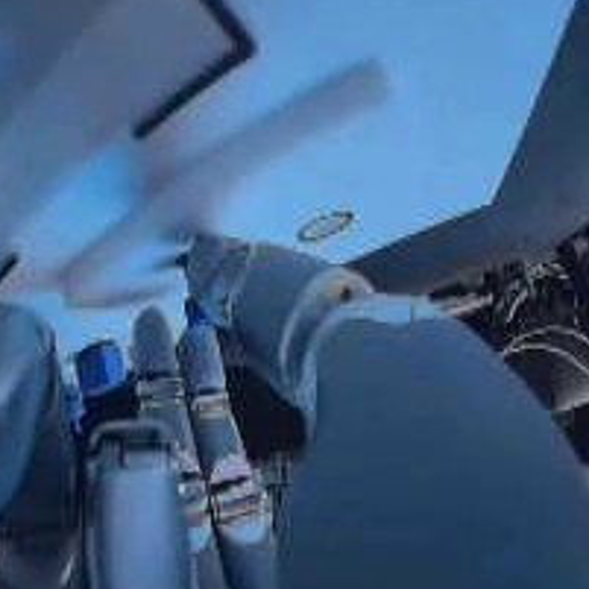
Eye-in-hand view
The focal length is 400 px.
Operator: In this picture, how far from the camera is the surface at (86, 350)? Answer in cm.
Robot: Roughly 17.3 centimetres.
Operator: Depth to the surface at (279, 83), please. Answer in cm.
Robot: Roughly 8.1 centimetres.
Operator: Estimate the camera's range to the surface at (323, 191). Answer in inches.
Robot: Roughly 5.2 inches.
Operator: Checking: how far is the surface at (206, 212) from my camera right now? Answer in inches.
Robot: Roughly 4.3 inches.
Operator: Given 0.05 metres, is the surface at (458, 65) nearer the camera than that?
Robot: No.
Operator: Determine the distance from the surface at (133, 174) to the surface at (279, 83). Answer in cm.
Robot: Roughly 3.7 centimetres.
